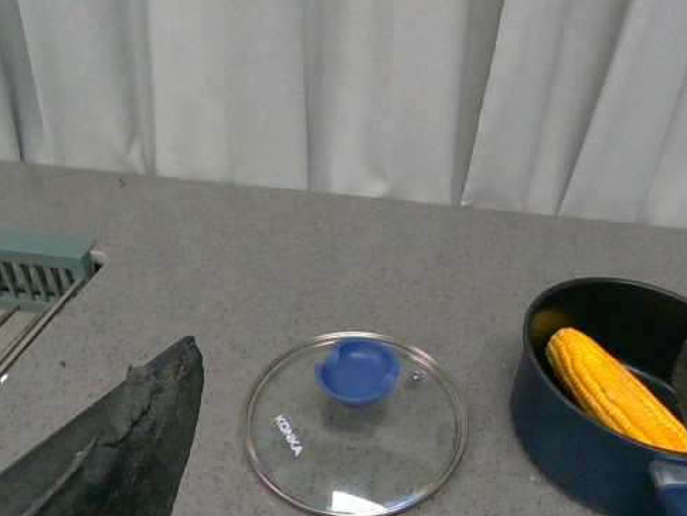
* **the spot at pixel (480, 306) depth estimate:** 55.2 cm.
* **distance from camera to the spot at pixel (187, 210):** 69.4 cm.
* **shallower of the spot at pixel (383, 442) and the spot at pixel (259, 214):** The spot at pixel (383, 442).
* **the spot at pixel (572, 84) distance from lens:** 62.0 cm.
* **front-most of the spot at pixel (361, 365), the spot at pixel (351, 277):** The spot at pixel (361, 365).
